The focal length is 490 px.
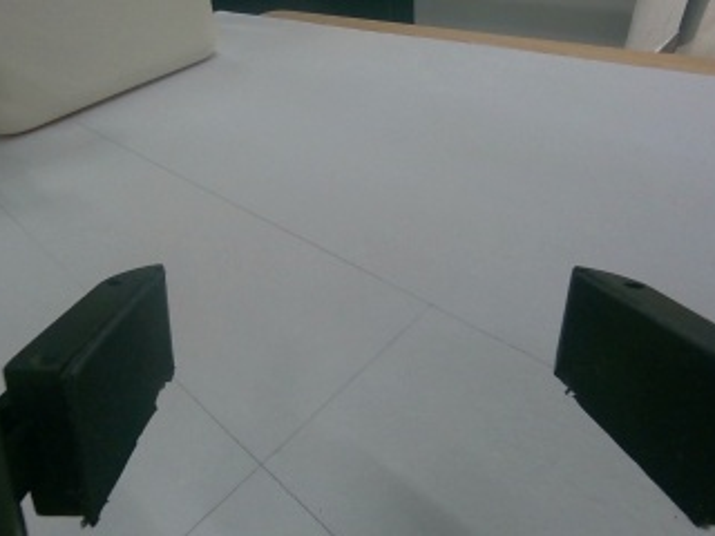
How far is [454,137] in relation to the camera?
12.43 inches

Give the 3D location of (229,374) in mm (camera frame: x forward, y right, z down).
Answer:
(182, -49, 41)

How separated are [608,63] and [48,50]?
434mm

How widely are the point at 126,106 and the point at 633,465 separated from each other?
43.1 centimetres

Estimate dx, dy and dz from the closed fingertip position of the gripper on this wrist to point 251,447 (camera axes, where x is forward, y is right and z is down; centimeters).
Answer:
(4.6, -3.5, 5.3)

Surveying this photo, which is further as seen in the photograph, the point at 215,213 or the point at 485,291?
the point at 215,213

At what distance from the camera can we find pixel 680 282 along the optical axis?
0.675 ft

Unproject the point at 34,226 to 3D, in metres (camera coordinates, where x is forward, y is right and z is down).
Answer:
(0.272, -0.191, -0.025)

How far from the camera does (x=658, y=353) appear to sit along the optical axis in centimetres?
7.7

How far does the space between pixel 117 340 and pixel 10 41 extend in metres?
0.382

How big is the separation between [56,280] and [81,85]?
0.234 m

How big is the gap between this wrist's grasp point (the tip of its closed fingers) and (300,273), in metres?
0.115

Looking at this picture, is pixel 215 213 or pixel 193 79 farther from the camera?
pixel 193 79

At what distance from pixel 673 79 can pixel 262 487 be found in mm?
383

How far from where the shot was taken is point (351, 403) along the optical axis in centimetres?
17.0

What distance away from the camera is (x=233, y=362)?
0.186 metres

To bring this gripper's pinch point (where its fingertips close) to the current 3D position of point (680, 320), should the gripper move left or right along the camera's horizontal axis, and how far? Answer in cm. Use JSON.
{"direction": "right", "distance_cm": 4.9}

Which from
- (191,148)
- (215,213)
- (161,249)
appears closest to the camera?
(161,249)

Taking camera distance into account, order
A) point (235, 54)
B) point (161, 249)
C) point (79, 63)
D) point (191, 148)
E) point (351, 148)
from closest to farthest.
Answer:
point (161, 249)
point (351, 148)
point (191, 148)
point (79, 63)
point (235, 54)

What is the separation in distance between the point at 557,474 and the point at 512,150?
0.659ft

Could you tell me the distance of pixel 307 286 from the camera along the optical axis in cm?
21.7

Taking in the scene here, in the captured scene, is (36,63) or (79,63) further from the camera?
(79,63)

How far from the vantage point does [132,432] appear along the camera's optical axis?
0.079m

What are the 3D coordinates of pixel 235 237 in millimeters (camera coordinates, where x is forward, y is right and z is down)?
(250, -64, -16)

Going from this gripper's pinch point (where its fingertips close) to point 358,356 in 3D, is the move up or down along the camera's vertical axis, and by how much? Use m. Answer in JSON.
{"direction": "down", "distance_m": 0.027}

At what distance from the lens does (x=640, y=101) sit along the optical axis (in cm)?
33.5

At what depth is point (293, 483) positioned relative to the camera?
5.86 inches
